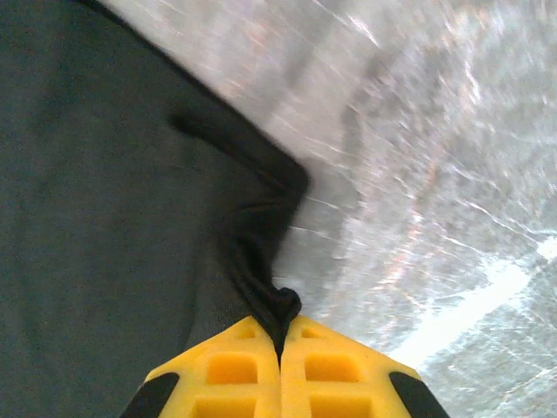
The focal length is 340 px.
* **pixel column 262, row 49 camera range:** 12.5 cm
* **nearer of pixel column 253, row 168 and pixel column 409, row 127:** pixel column 409, row 127
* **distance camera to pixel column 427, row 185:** 12.2 cm
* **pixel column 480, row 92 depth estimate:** 10.7 cm
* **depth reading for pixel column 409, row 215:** 12.7 cm
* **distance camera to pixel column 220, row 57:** 13.1 cm
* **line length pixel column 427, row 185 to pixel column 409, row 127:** 2.2 cm
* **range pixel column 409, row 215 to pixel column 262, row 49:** 8.2 cm
